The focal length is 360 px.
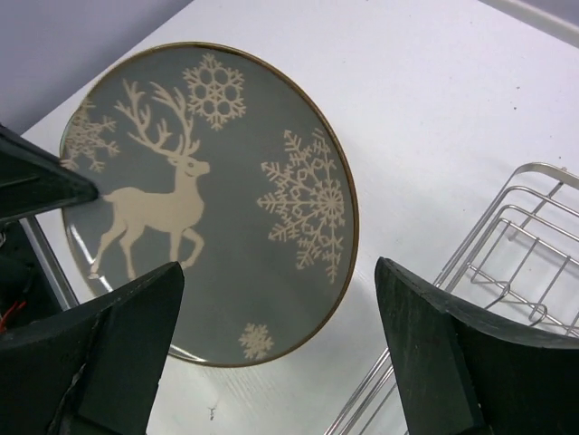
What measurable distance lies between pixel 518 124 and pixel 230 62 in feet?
1.269

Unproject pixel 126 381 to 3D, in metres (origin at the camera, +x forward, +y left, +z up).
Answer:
(0.097, 0.045, -0.044)

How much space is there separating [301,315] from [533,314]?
27.8 centimetres

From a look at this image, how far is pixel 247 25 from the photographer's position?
0.588m

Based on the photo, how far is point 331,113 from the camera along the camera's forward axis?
0.487m

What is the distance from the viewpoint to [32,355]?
63 millimetres

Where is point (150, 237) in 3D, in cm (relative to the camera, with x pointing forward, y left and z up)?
(24.7, 9.7, -1.2)

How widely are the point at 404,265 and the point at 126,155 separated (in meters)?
0.296

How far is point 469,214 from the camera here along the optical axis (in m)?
0.398

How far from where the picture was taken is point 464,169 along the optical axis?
1.373ft

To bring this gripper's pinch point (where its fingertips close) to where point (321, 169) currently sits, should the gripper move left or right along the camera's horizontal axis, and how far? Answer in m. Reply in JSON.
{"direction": "right", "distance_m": 0.020}

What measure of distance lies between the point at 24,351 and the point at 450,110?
19.30 inches

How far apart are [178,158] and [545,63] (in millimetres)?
479

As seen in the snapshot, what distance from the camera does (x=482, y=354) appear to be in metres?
0.066

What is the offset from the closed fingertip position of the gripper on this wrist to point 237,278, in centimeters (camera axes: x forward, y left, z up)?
(6.5, 2.7, -1.6)

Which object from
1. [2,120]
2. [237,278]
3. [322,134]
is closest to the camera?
[322,134]

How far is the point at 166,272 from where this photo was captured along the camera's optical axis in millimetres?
128

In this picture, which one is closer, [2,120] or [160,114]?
[160,114]

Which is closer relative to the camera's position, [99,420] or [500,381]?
[500,381]

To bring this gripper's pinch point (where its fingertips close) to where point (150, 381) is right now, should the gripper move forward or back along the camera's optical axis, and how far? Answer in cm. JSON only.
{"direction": "back", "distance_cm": 3.5}

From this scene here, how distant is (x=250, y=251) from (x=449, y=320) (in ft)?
0.452

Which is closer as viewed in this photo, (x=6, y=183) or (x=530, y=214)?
(x=6, y=183)

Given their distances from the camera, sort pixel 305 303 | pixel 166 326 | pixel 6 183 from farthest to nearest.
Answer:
1. pixel 6 183
2. pixel 305 303
3. pixel 166 326

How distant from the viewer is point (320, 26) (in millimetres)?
554

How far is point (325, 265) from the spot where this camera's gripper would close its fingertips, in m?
0.039

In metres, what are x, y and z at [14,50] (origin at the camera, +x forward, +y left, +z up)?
(0.554, 0.433, 0.266)

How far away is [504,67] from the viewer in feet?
1.504
